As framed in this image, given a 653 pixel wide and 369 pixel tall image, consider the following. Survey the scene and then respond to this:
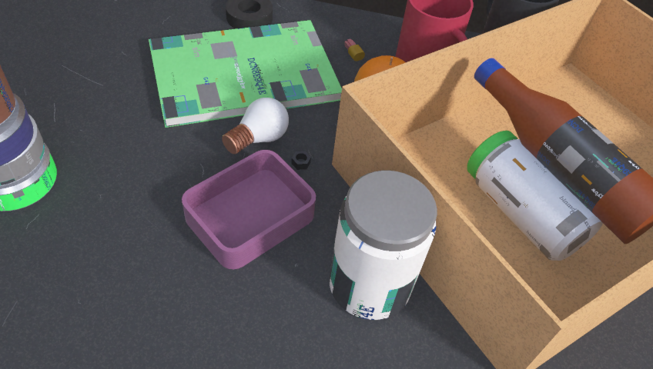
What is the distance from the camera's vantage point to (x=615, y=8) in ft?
2.443

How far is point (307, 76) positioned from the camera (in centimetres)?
75.7

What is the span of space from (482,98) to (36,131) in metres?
0.522

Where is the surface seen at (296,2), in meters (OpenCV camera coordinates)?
(-0.045, -0.268, 0.878)

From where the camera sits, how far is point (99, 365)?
1.710 ft

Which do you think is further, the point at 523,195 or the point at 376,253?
the point at 523,195

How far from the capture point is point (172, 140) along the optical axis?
691 millimetres

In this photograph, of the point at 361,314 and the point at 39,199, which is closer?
the point at 361,314

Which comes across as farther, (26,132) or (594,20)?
(594,20)

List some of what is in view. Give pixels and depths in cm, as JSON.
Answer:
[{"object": "bulb", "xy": [258, 125], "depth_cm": 66.2}, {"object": "tray", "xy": [249, 208], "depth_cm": 63.5}, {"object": "jar", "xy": [531, 196], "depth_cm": 59.9}]

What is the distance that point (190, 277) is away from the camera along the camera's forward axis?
1.908ft

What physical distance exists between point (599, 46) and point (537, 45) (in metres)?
0.102

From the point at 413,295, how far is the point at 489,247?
12.7cm

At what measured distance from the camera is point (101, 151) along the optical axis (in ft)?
2.206

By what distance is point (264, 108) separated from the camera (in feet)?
2.181

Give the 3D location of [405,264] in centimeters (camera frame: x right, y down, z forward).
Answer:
(6.5, 6.5, 48.8)

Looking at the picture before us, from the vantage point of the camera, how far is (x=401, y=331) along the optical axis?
22.19 inches

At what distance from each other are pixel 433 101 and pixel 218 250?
309 millimetres
